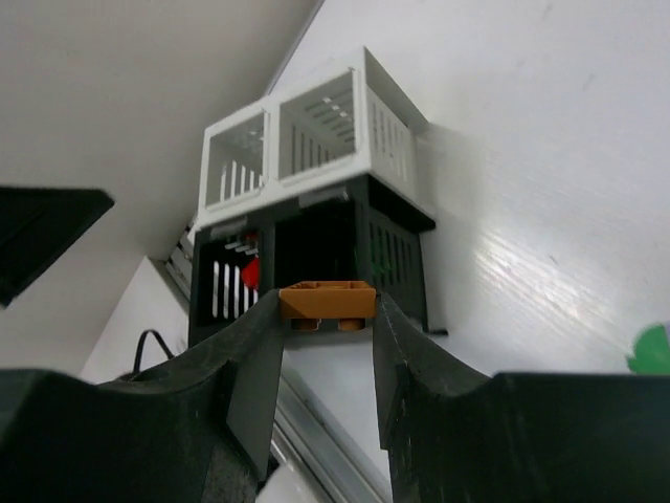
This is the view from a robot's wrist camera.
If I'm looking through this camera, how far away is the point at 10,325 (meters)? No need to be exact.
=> From the lens, the point at 10,325 is about 0.57 meters away.
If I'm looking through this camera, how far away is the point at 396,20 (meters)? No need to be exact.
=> From the lens, the point at 396,20 is about 0.47 meters away.
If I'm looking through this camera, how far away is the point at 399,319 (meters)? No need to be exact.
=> From the lens, the point at 399,319 is about 0.11 meters away.
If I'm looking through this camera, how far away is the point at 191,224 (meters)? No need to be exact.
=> From the lens, the point at 191,224 is about 0.64 meters away.
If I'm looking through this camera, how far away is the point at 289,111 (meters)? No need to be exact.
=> From the lens, the point at 289,111 is about 0.36 meters away.
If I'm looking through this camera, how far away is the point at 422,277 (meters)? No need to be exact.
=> From the lens, the point at 422,277 is about 0.38 meters away.
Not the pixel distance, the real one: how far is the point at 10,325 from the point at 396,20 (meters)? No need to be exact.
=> Between the point at 10,325 and the point at 396,20, the distance is 0.66 meters.
